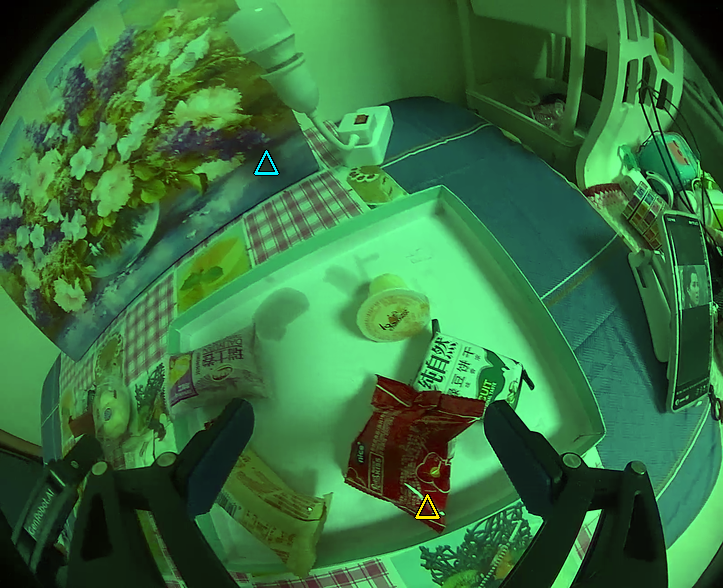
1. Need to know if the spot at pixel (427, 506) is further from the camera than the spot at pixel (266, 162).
no
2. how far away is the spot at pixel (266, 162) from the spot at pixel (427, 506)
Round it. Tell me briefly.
36cm or so.
